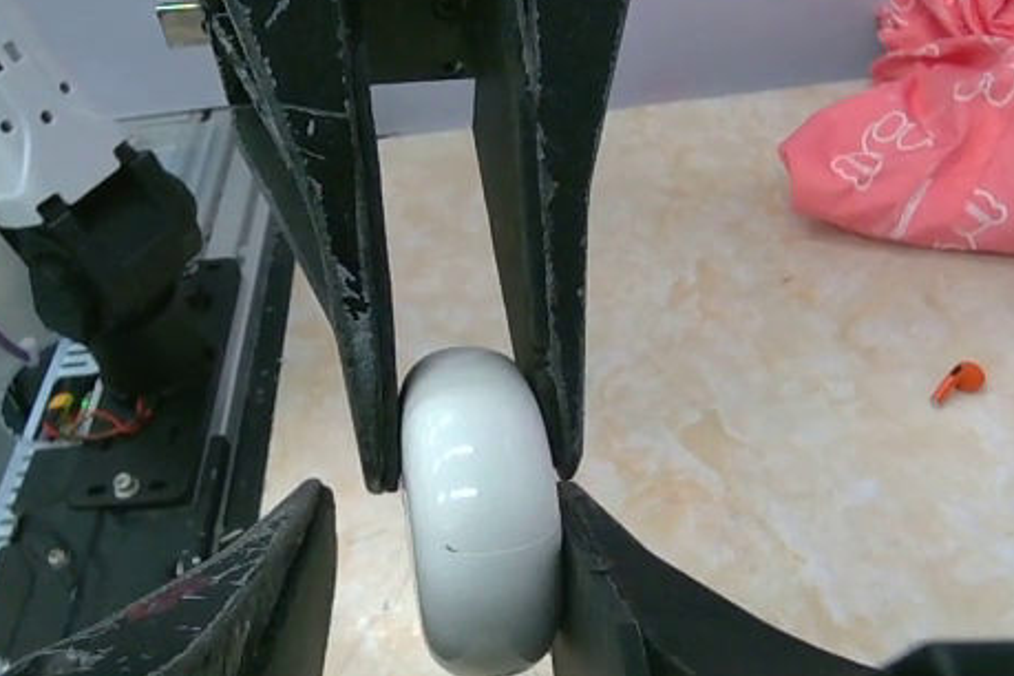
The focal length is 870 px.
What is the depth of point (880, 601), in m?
0.391
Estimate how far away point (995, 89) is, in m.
0.493
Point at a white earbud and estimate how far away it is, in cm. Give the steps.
Location: (478, 471)
Edges: (461, 347), (504, 674)
Size in the image = √((504 - 461)² + (674 - 347)²) = 330 px
Physical size ≈ 4.5 cm
Depth = focal length · physical size / size in the image = 870 · 4.5 / 330 = 11.9 cm
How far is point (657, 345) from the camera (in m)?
0.509
